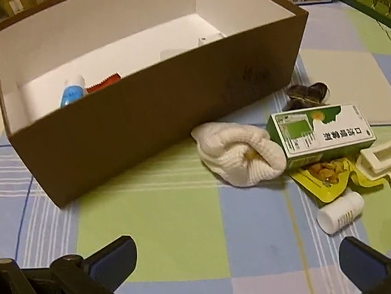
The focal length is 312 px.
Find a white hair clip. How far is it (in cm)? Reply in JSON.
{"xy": [386, 159], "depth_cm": 34.0}
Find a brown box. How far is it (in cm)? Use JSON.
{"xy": [162, 107], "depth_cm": 29.6}
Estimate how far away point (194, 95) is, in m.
0.316
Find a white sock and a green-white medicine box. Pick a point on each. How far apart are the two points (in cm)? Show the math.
White sock: pixel (242, 153), depth ≈ 29.9 cm
Green-white medicine box: pixel (323, 134), depth ≈ 32.8 cm
Offset across the image ≈ 9.1 cm
Depth offset = 32.8 - 29.9 = 2.9 cm
Distance = √(offset across the image² + depth offset²) = √(9.1² + 2.9²) = 9.6 cm
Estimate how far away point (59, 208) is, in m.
0.291
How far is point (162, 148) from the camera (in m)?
0.346
